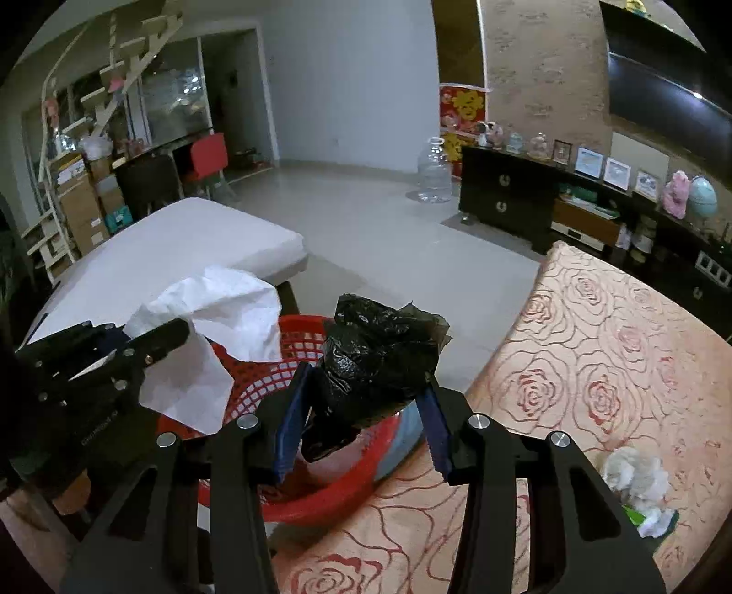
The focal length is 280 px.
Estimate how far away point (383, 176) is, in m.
2.243
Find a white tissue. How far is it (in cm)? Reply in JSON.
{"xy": [232, 308], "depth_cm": 18.1}
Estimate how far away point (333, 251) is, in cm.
134.8
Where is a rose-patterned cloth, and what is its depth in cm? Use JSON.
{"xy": [603, 362], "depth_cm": 26.0}
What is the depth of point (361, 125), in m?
2.127
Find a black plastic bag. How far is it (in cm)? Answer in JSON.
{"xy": [379, 351], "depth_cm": 9.9}
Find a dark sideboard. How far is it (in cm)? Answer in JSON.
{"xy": [512, 193], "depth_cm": 114.9}
